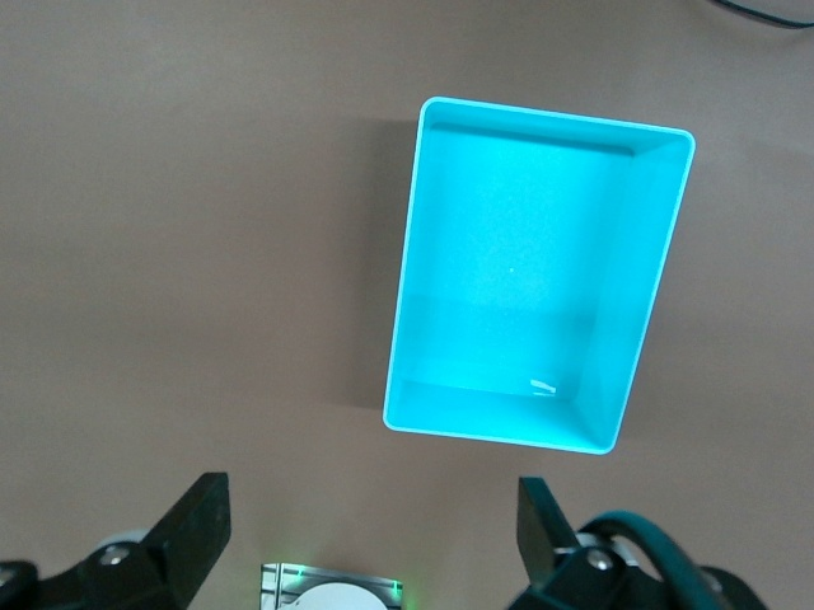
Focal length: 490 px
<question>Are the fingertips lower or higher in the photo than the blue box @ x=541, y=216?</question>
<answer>lower</answer>
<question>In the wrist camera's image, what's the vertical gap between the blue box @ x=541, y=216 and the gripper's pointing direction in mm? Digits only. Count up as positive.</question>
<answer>115</answer>
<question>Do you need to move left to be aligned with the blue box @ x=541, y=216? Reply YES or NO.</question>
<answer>NO</answer>
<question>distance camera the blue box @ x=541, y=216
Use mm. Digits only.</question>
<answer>543</answer>
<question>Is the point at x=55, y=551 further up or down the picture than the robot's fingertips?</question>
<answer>down</answer>
